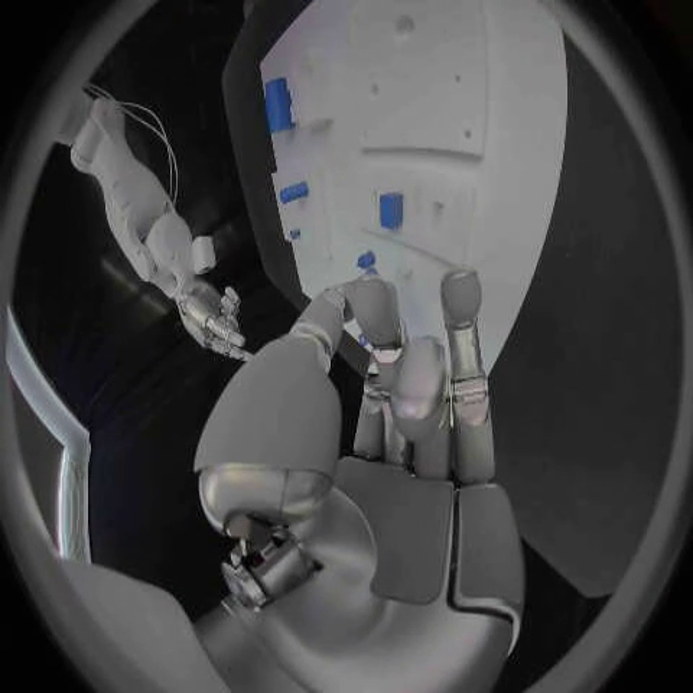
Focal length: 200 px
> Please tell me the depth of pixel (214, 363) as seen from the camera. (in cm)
The camera is 84.2 cm from pixel (214, 363).
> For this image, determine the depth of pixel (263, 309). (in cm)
Approximately 100.6 cm.
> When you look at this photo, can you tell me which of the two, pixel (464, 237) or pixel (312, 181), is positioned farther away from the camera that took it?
Pixel (312, 181) sits farther back.
